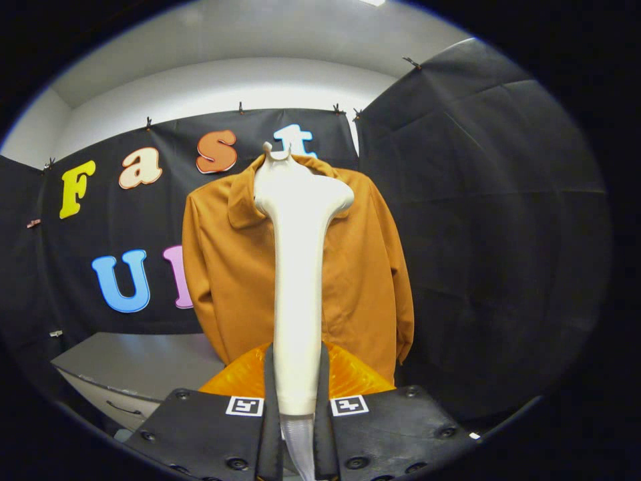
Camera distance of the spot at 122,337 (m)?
0.400
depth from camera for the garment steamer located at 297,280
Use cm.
12.6
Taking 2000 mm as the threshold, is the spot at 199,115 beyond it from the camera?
No
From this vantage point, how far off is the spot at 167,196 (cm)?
78.4
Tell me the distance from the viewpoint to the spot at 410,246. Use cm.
89.6
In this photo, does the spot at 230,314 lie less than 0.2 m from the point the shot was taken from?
No
